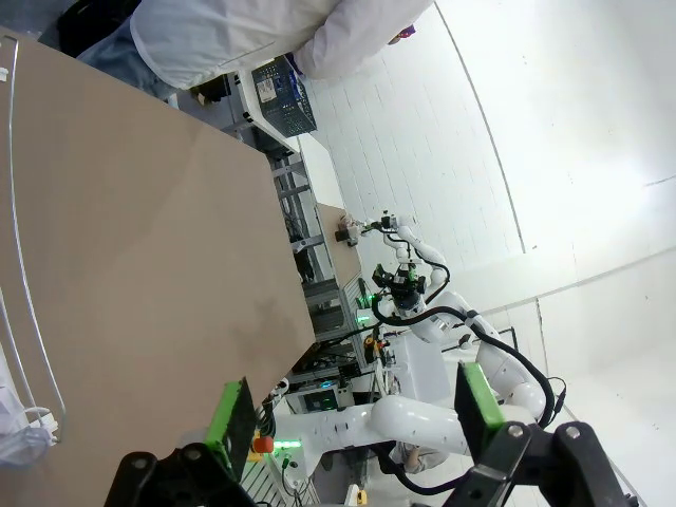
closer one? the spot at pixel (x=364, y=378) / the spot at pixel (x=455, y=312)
spot at pixel (x=455, y=312)

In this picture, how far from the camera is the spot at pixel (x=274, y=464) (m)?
0.92

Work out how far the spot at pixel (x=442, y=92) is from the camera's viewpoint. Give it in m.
3.82

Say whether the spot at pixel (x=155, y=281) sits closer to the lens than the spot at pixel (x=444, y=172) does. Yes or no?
yes

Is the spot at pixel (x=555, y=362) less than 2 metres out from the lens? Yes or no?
no

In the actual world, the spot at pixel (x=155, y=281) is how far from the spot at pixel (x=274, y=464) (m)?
0.66

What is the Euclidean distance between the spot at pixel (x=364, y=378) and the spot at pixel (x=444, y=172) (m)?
2.30

